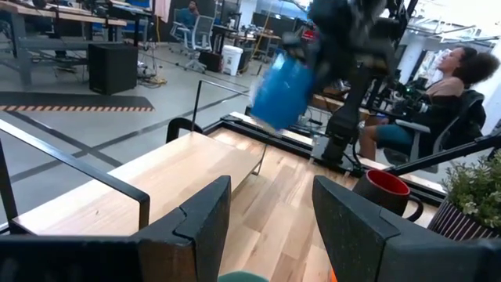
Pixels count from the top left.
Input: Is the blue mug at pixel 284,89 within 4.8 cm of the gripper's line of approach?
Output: yes
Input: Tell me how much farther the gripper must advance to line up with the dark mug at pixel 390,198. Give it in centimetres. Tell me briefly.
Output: 30.6 cm ahead.
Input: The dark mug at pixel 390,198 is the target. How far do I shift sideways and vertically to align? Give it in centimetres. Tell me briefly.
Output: Shift it 24.3 cm to the right and 19.9 cm down.
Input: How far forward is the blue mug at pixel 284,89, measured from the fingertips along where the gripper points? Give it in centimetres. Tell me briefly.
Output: 28.9 cm ahead.
